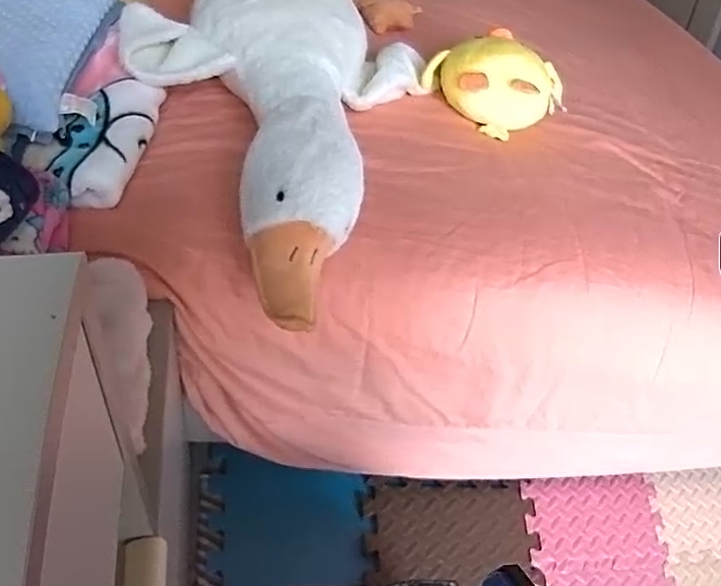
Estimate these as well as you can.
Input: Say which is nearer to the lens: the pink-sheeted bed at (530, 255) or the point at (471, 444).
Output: pink-sheeted bed at (530, 255)
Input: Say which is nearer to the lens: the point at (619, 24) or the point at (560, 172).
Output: point at (560, 172)
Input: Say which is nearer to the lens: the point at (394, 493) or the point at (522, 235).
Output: point at (522, 235)
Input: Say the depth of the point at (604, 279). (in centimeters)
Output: 79.7
